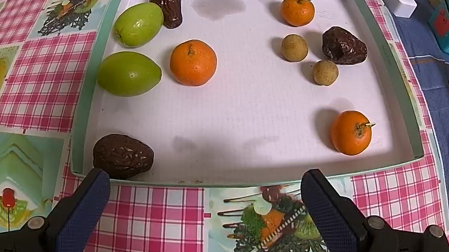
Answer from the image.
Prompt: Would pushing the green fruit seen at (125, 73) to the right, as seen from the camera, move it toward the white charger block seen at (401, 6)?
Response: Yes.

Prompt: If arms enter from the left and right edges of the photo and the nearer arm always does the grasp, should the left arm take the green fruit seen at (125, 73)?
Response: Yes.

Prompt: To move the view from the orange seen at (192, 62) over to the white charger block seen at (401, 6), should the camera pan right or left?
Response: Right.

